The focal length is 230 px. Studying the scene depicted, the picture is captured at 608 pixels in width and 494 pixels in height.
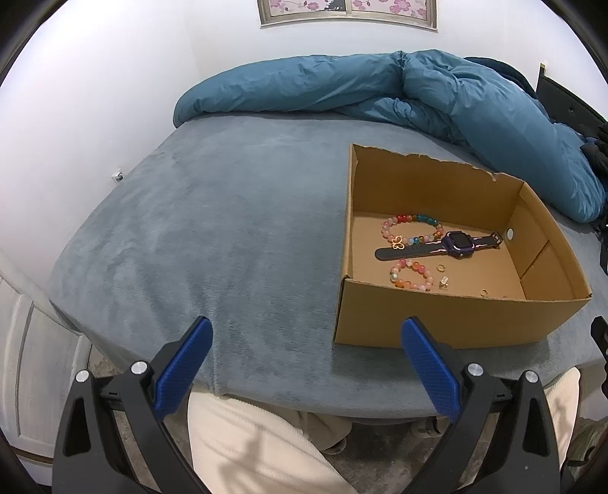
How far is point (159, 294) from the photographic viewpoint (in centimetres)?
26.1

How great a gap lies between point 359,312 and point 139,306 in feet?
0.902

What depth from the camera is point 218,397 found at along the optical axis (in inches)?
8.83

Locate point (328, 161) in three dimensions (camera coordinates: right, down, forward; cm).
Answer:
(4.9, -19.6, 45.6)

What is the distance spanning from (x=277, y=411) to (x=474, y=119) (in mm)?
693

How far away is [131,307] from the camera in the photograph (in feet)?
0.819

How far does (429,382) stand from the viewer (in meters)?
0.074

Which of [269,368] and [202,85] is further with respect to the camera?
[202,85]

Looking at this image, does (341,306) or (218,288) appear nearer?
(341,306)

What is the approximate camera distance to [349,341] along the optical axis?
21.3 centimetres

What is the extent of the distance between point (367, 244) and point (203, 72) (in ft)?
7.304

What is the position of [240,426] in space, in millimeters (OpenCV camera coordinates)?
(-72, 192, 206)

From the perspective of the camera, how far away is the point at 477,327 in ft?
0.502

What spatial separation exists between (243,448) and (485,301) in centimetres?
27.0

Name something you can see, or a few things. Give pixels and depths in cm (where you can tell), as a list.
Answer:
- small pale charm (444, 282): 25.7 cm
- dark watch (440, 247): 28.8 cm
- pink bead bracelet (412, 274)
- rumpled blue duvet (436, 91): 41.9 cm
- cardboard box (436, 323): 15.7 cm
- multicoloured bead bracelet (414, 227)

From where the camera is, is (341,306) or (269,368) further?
(269,368)

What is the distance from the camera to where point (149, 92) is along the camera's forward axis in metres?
1.062

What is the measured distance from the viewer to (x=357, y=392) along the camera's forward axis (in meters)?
0.198
